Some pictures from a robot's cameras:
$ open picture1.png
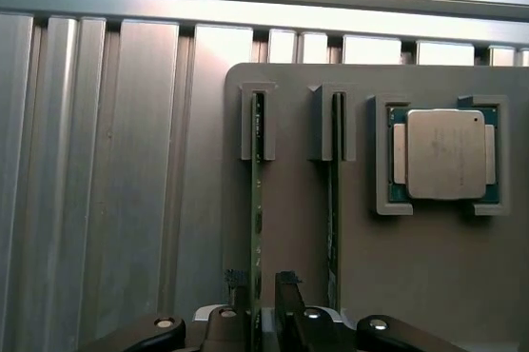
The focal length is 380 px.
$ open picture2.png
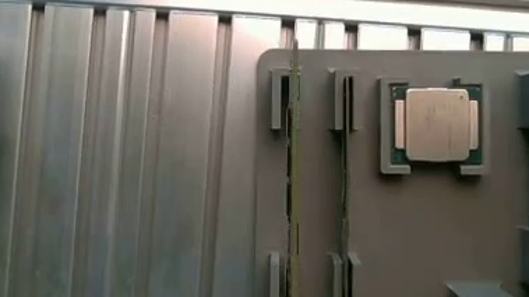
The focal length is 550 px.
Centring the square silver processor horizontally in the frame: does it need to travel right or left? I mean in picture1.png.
left
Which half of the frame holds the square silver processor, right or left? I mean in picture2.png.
right
